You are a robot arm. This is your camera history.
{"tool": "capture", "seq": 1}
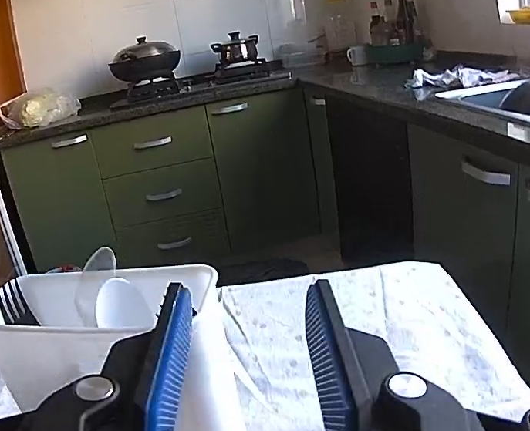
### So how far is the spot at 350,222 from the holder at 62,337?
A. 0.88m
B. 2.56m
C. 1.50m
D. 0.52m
C.

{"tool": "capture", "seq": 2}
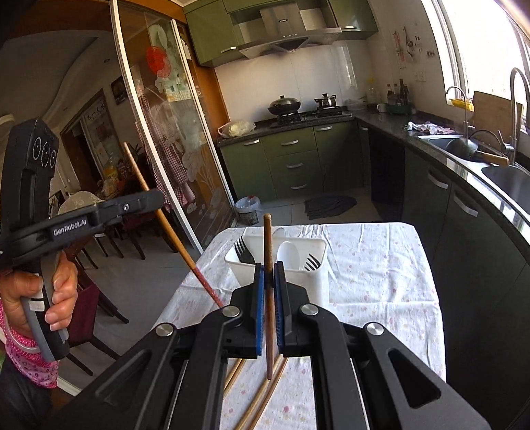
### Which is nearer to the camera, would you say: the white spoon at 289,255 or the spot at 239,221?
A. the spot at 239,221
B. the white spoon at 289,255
B.

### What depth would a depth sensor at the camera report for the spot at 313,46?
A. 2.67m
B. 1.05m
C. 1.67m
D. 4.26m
C.

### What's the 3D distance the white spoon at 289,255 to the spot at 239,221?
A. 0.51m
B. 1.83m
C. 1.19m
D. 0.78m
B.

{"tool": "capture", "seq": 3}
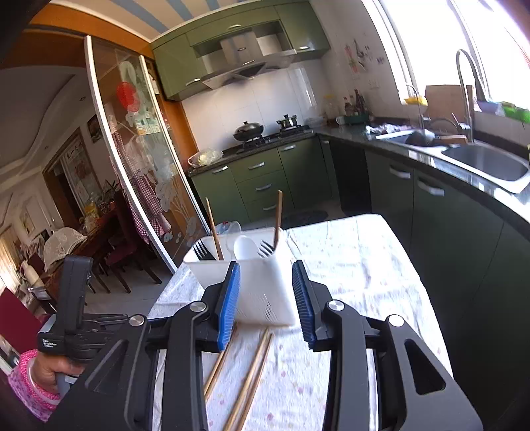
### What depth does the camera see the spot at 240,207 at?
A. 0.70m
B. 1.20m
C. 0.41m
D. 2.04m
D.

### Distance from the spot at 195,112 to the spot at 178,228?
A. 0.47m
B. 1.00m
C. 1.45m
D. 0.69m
C.

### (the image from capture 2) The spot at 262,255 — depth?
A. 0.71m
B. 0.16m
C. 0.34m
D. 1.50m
C.

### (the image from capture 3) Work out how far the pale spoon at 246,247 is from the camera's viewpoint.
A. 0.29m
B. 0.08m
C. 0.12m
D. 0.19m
A.

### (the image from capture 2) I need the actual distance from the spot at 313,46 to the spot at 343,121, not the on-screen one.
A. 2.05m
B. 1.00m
B.

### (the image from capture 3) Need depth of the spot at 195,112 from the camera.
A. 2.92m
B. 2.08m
B.

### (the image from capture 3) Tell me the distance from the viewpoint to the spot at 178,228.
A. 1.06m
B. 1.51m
B.

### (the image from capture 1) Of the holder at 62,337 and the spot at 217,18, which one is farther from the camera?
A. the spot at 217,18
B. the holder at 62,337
A.

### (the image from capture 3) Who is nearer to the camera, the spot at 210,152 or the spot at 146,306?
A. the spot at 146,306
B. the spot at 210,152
A.

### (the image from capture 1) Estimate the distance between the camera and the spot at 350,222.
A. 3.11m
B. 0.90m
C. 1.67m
C.

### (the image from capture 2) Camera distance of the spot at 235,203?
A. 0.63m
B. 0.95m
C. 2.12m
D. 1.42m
C.

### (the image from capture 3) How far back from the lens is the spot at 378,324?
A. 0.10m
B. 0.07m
B.

